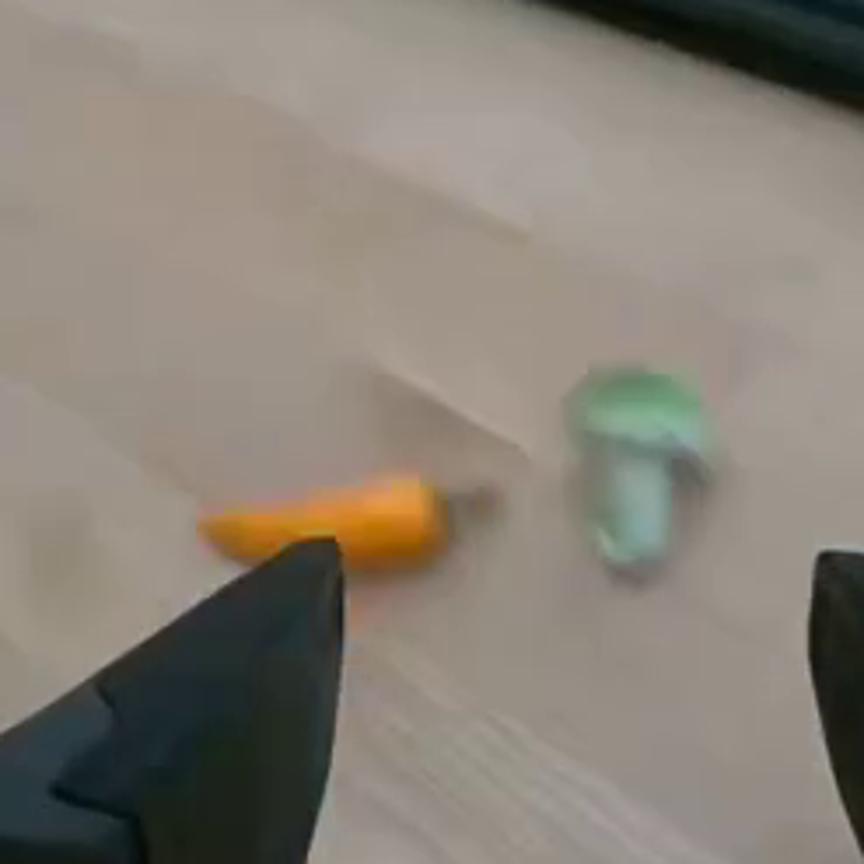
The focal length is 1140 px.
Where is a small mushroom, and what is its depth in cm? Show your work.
Position in the image: (634, 407)
Edge pixels: (584, 479), (708, 457)
Size in pixels = √((708 − 584)² + (479 − 457)²) = 126 px
Physical size ≈ 2.5 cm
Distance from the camera = focal length × physical size ÷ size in pixels = 1140 × 2.5 ÷ 126 = 22.6 cm
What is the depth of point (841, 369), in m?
0.233
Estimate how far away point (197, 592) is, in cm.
23.8
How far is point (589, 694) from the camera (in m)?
0.211
